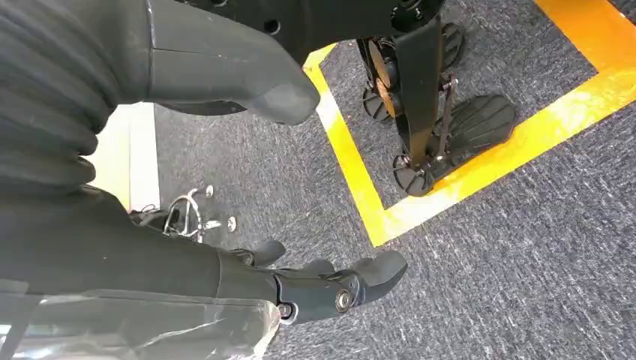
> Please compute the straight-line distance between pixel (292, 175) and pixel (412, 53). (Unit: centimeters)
71 centimeters
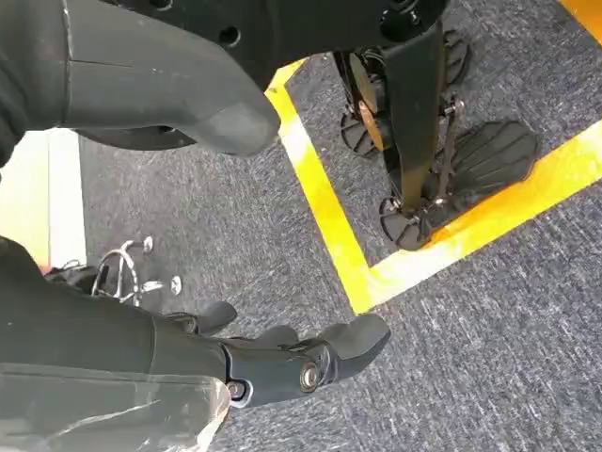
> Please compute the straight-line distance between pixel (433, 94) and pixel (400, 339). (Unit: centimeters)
46 centimeters
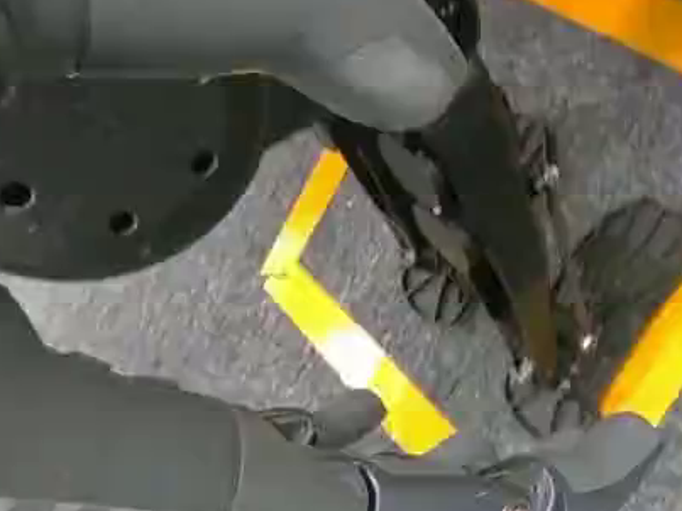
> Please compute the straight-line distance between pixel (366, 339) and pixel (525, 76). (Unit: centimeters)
40 centimeters
